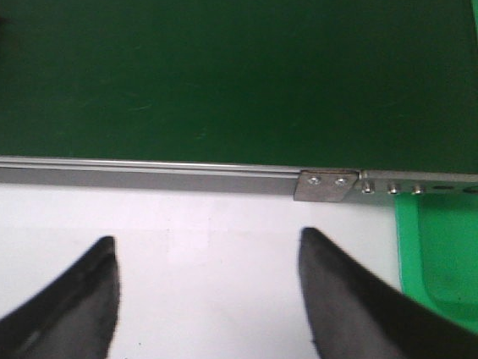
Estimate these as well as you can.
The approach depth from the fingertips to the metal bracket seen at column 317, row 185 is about 5.9 in.
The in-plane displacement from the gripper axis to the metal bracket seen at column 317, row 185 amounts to 2.8 in right and 1.9 in down.
